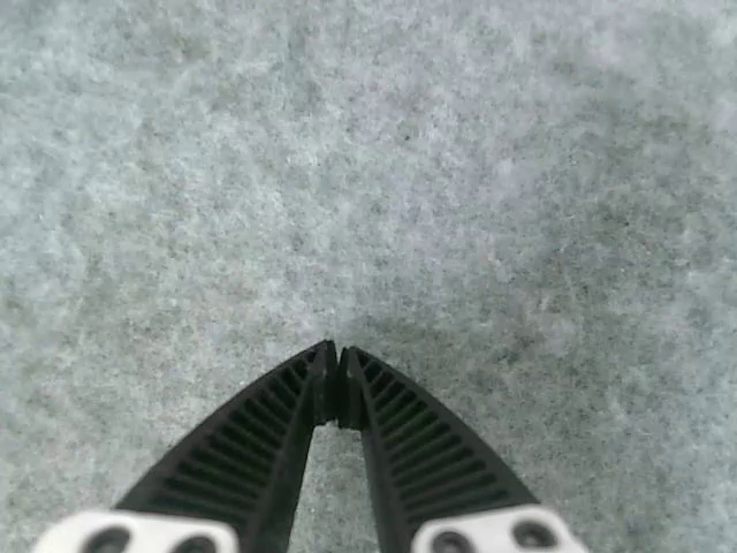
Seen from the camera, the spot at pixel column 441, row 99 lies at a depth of 147 mm.
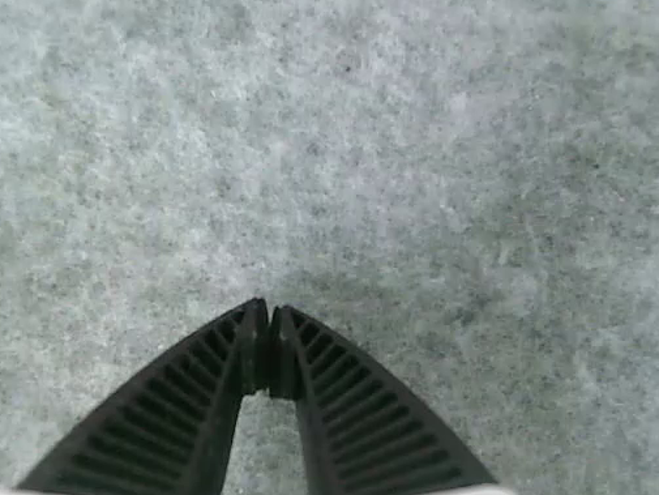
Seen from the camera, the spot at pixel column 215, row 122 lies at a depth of 139 mm.
